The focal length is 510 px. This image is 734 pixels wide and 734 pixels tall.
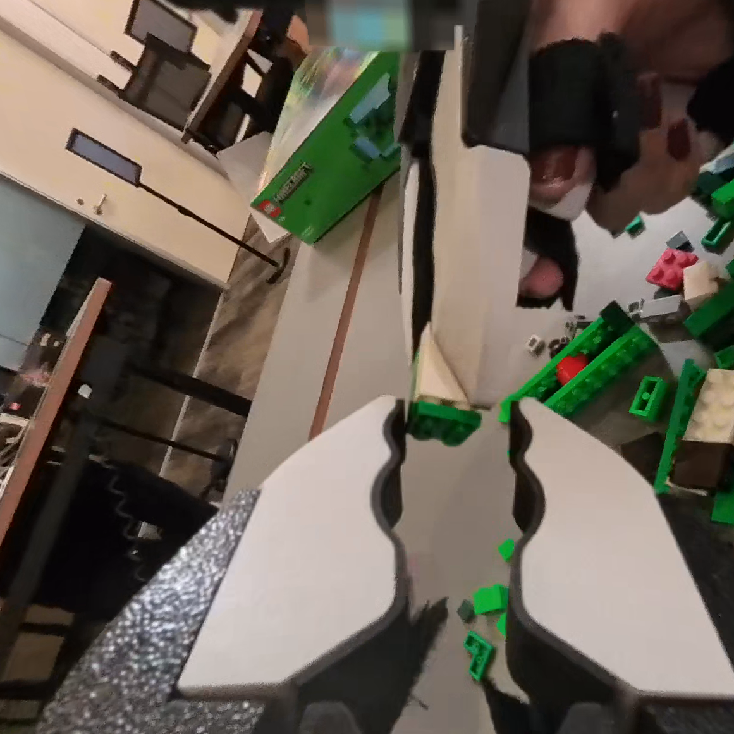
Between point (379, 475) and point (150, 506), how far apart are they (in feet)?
5.896

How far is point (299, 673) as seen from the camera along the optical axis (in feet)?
0.200

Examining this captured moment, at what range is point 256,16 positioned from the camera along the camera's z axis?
216.5cm

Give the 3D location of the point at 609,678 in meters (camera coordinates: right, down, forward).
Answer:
(0.030, 0.039, 0.054)

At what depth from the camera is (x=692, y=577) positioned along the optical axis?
0.066 meters

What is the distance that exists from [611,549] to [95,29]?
16.854 feet

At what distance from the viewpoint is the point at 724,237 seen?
20.0 cm

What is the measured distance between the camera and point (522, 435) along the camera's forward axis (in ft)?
0.357

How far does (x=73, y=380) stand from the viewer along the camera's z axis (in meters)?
1.561

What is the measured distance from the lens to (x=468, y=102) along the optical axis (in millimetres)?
114

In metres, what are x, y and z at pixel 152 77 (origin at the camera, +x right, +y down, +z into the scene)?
(-1.074, -1.471, 3.204)

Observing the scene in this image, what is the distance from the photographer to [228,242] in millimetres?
4451

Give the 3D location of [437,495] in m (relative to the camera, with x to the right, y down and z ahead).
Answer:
(0.041, 0.076, 0.279)

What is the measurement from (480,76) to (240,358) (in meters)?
3.252

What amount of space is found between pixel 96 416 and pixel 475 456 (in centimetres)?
147.8

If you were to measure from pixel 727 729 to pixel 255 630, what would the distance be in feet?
0.196

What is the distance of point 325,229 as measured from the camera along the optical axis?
610 millimetres
